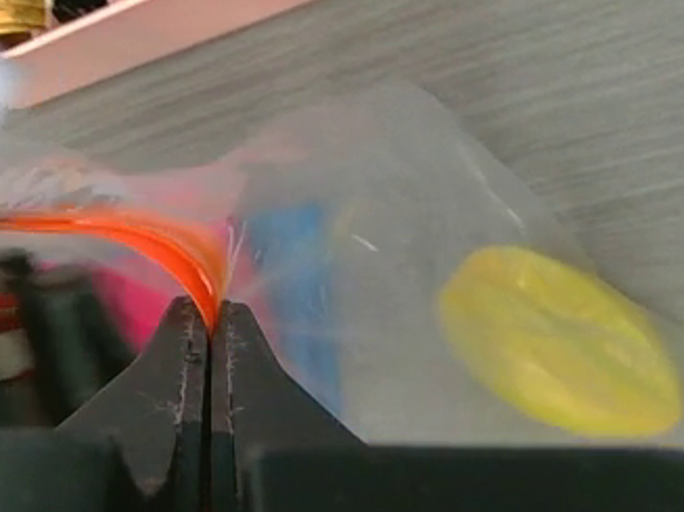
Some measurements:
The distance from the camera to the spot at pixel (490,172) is 38.8 centimeters.
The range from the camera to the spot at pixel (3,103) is 15.7 centimeters.
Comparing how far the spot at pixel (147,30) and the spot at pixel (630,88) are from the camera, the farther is the spot at pixel (147,30).
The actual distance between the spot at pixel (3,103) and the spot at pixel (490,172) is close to 26.8 centimeters.
